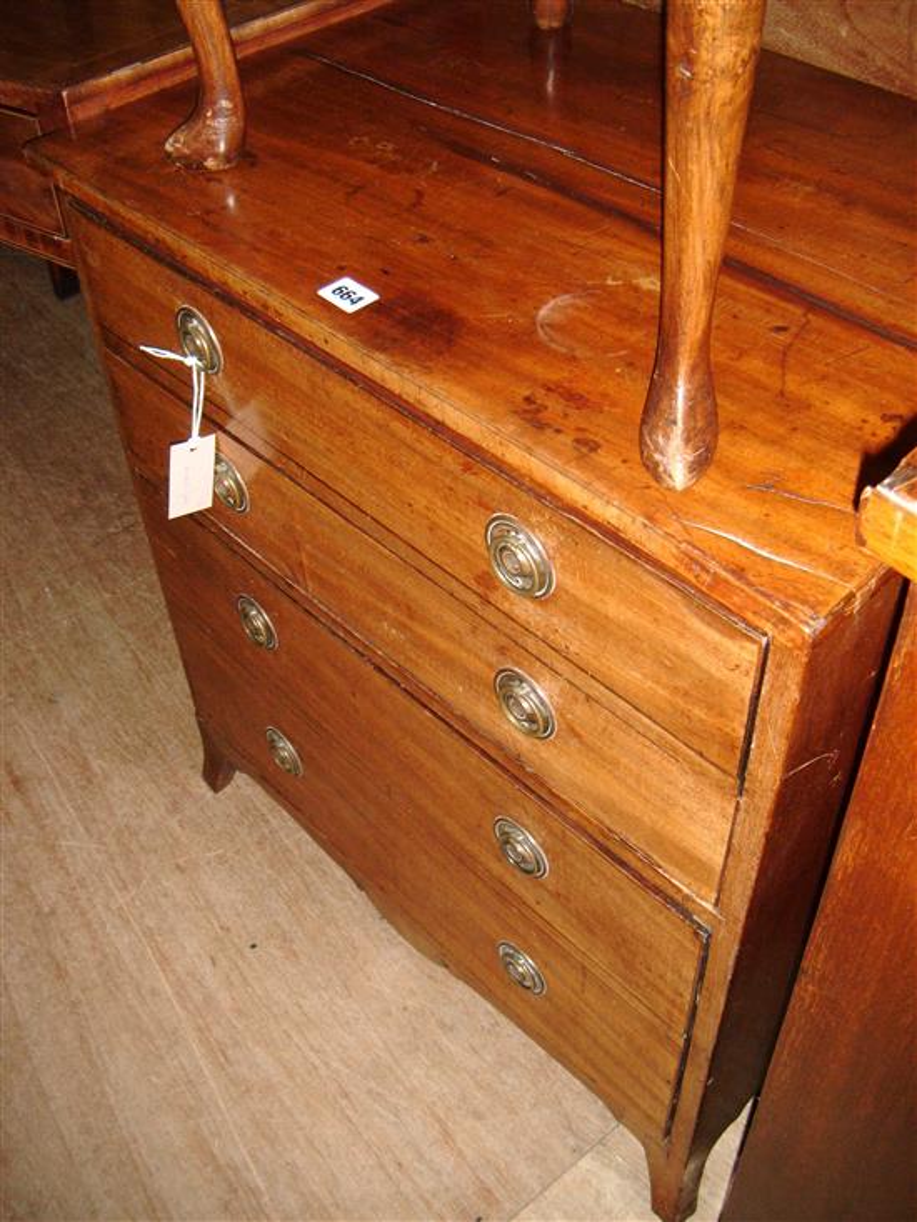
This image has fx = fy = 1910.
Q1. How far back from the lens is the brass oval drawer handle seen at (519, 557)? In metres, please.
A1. 1.247

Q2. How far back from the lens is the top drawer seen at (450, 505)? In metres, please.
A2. 1.289

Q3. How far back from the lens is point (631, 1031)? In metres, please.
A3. 1.495

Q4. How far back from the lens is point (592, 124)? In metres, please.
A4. 1.445

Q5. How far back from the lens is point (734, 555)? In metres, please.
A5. 1.114

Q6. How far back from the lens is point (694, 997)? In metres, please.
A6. 1.383

